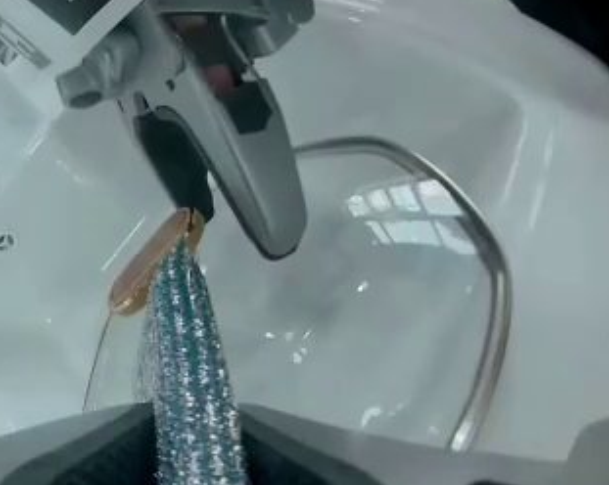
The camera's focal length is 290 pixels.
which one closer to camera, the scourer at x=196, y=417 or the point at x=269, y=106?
The scourer at x=196, y=417.
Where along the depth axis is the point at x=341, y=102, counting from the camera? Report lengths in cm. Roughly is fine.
25 cm.
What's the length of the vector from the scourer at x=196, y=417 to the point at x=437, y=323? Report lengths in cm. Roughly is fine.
23 cm.
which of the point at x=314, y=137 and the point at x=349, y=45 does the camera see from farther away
The point at x=314, y=137.
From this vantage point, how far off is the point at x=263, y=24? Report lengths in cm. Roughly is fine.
12 cm.
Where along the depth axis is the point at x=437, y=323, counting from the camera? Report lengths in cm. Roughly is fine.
26 cm.
